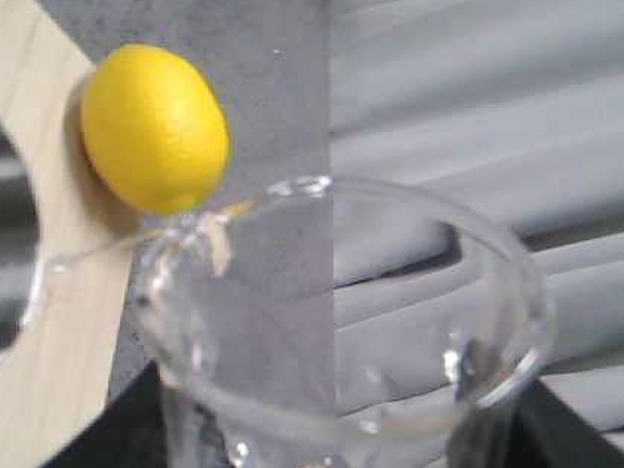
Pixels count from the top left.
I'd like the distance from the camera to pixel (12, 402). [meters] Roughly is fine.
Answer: About 0.29 meters from the camera.
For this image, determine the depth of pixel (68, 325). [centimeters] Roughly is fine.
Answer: I'd estimate 32 centimeters.
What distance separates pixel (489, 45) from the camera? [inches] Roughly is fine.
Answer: That's 30 inches.
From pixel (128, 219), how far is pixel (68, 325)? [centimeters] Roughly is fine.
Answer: Roughly 7 centimeters.
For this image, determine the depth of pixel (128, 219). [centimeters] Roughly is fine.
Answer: About 38 centimeters from the camera.
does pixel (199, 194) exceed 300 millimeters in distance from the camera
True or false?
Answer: true
